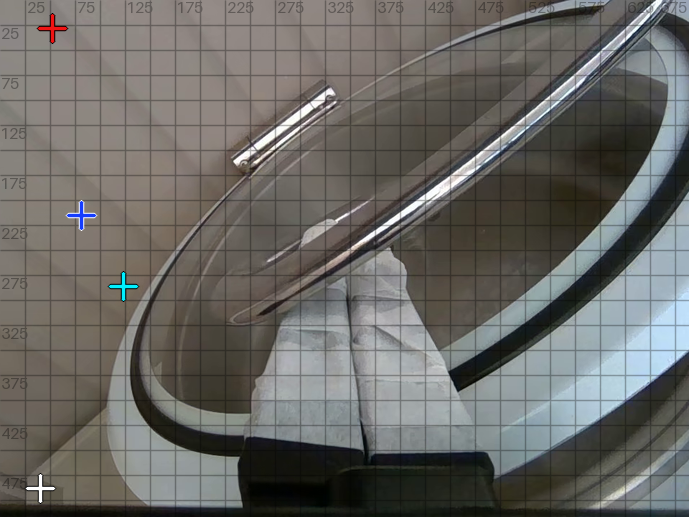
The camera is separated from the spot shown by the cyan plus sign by 43.0 cm.
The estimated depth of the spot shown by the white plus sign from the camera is 42.0 cm.
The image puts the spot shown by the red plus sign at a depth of 33.0 cm.
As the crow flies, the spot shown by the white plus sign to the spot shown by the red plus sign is 41.2 cm.
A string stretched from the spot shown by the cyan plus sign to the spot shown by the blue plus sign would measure 7.9 cm.
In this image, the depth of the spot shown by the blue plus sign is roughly 38.9 cm.
